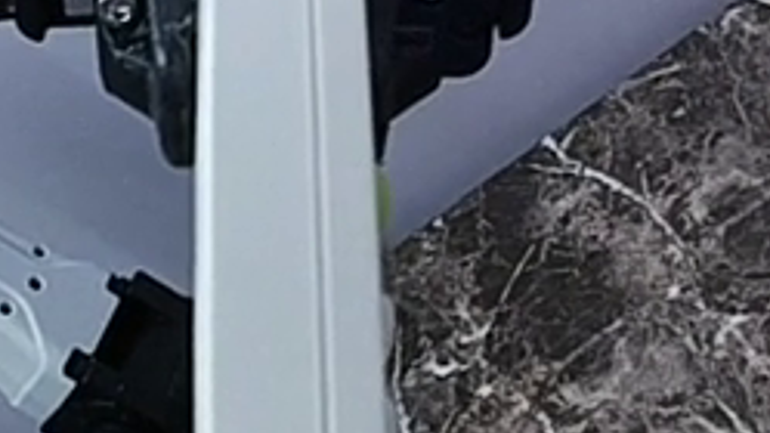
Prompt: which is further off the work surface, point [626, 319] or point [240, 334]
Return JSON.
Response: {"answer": "point [240, 334]"}

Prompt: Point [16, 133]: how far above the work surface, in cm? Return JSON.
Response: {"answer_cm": 18.9}

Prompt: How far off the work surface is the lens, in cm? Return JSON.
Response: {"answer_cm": 33.4}

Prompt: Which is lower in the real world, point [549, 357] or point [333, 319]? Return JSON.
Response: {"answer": "point [549, 357]"}

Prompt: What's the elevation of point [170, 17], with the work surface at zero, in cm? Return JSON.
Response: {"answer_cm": 30.5}

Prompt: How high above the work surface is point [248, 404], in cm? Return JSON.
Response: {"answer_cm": 29.1}

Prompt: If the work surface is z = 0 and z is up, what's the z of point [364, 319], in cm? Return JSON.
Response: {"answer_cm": 28.9}

